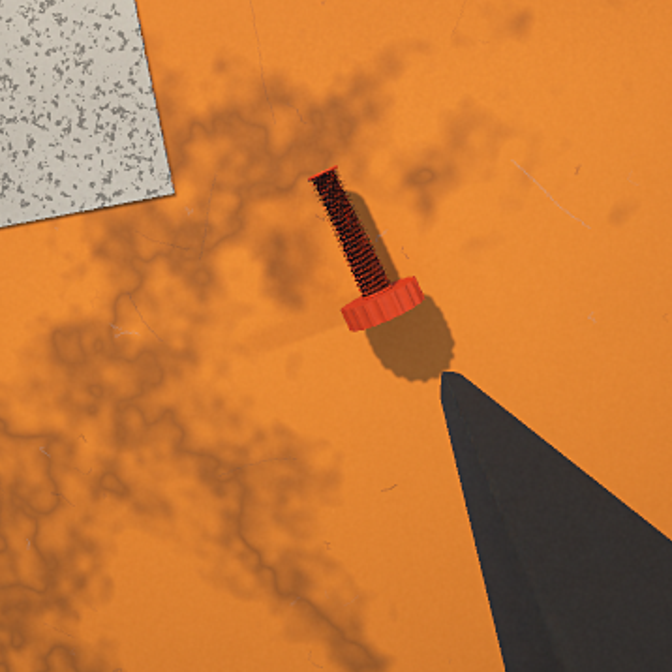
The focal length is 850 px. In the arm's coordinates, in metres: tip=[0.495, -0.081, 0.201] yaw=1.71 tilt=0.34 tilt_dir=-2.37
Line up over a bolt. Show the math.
Bolt: pixel (363, 261)
Where the gripper would land: (331, 264)
Offset right in the picture ≈ 0.009 m
Offset up in the picture ≈ 0.003 m
Picture right, in the arm's axes = (cos(yaw), sin(yaw)) = (cos(1.71), sin(1.71)) = (-0.139, 0.990)
Picture up, in the arm's axes = (-sin(yaw), cos(yaw)) = (-0.990, -0.139)
Move = offset right × picture right + offset up × picture up = 0.009 × (-0.139, 0.990) + 0.003 × (-0.990, -0.139) = (-0.004, 0.008) m
Target = tip + move = (0.495, -0.081) + (-0.004, 0.008) = (0.491, -0.073) m
Distance to move = √((-0.004)² + 0.008²) = 0.009 m
Already lined up (within 0.02 m)? 0.009 < 0.02, so yes
